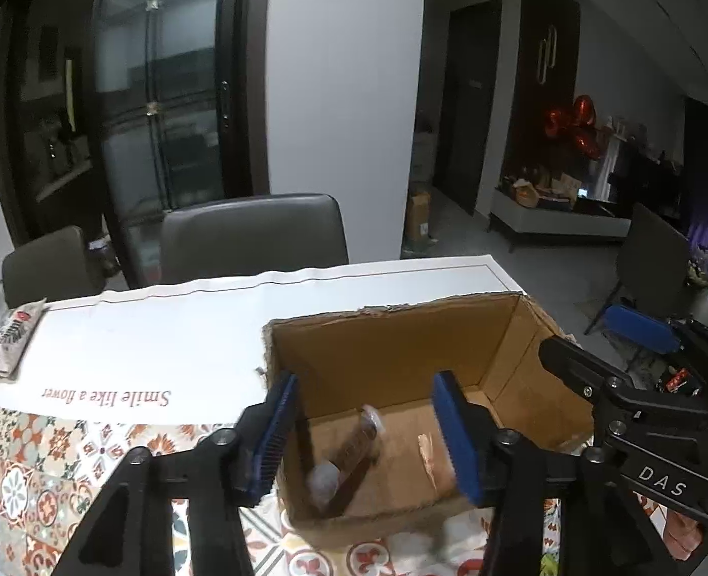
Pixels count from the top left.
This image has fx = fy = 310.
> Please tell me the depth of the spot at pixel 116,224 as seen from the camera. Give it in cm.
117.0
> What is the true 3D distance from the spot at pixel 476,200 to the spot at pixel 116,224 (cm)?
273.3
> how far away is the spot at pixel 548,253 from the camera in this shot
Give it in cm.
221.9
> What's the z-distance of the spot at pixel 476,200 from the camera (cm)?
261.0
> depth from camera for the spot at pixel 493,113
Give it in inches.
82.9
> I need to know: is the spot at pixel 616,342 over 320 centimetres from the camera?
nope
